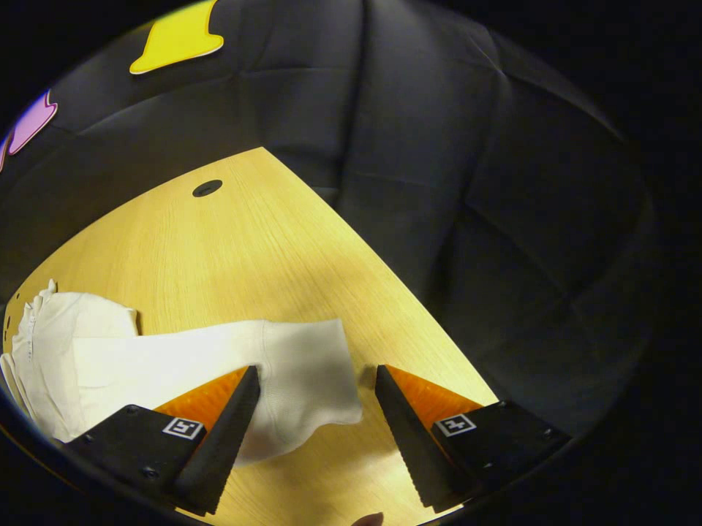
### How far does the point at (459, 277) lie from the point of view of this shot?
21.7 inches.

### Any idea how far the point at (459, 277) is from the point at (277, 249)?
19.1 inches.

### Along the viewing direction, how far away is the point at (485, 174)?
15.4 inches.

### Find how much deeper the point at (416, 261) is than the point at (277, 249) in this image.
15.4 inches.

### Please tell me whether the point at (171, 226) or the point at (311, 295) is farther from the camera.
The point at (171, 226).

